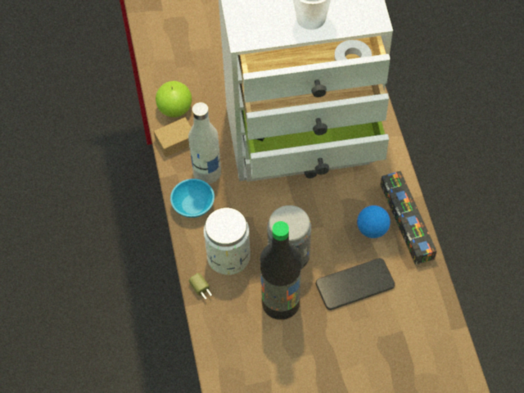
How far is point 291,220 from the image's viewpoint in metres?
2.112

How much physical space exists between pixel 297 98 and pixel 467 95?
160.9 cm

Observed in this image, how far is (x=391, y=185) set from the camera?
2.265 metres

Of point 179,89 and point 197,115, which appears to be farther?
point 179,89

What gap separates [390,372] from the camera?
2.095m

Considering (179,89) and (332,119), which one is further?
(179,89)

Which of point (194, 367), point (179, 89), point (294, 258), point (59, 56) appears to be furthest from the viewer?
point (59, 56)

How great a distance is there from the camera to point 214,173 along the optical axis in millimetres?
2296

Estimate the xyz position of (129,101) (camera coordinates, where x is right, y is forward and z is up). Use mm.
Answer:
(-433, 3592, 312)

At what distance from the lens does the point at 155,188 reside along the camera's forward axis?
11.213 feet

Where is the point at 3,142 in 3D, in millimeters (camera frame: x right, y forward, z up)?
(-828, 3515, 172)

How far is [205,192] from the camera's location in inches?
90.26

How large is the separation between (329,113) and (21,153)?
1.721m

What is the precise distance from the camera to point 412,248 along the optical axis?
219.8cm

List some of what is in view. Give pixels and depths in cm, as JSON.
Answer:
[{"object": "box", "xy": [173, 137], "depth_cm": 233.9}, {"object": "phone", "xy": [354, 283], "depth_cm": 218.3}]

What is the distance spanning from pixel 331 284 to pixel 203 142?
380 millimetres

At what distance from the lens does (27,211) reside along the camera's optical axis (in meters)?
3.383

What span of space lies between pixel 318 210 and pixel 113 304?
1.125m
